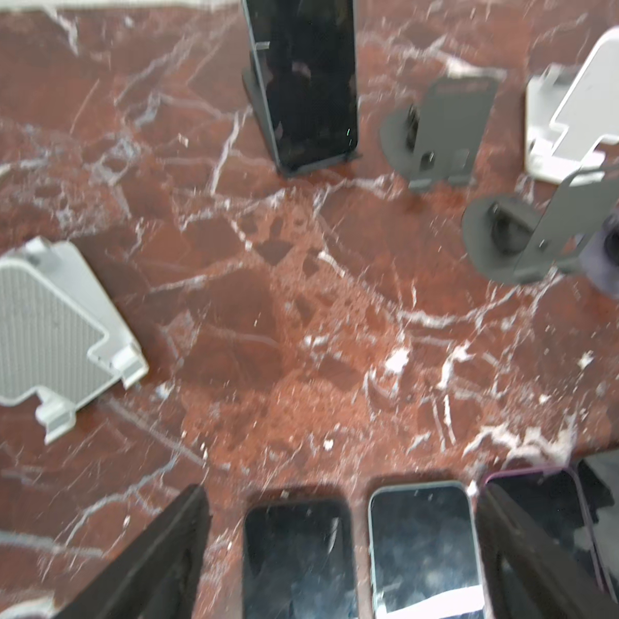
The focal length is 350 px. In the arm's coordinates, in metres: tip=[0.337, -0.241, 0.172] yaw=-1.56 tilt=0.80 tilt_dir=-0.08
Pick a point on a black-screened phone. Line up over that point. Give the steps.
Black-screened phone: pixel (302, 37)
Where the gripper would land: (318, 465)
Offset right in the picture ≈ -0.018 m
Offset up in the picture ≈ 0.247 m
Picture right, in the arm's axes = (cos(yaw), sin(yaw)) = (cos(-1.56), sin(-1.56)) = (0.011, -1.000)
Picture up, in the arm's axes = (-sin(yaw), cos(yaw)) = (1.000, 0.011)
Move = offset right * picture right + offset up * picture up = -0.018 * (0.011, -1.000) + 0.247 * (1.000, 0.011) = (0.247, 0.021) m
New position = tip + move = (0.337, -0.241) + (0.247, 0.021) = (0.584, -0.220) m
Distance to move = sqrt(0.247^2 + 0.021^2) = 0.248 m
Lined up to begin with (within 0.02 m)? 0.248 >= 0.02, so no
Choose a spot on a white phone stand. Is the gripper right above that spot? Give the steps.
White phone stand: pixel (584, 108)
Where the gripper would land: (318, 465)
Offset right in the picture ≈ 0.213 m
Offset up in the picture ≈ 0.255 m
Picture right, in the arm's axes = (cos(yaw), sin(yaw)) = (cos(-1.56), sin(-1.56)) = (0.011, -1.000)
Picture up, in the arm's axes = (-sin(yaw), cos(yaw)) = (1.000, 0.011)
Move = offset right * picture right + offset up * picture up = 0.213 * (0.011, -1.000) + 0.255 * (1.000, 0.011) = (0.257, -0.210) m
New position = tip + move = (0.337, -0.241) + (0.257, -0.210) = (0.594, -0.451) m
Distance to move = sqrt(0.257^2 + (-0.210)^2) = 0.332 m
Lined up (within 0.02 m)? 0.332 >= 0.02, so no
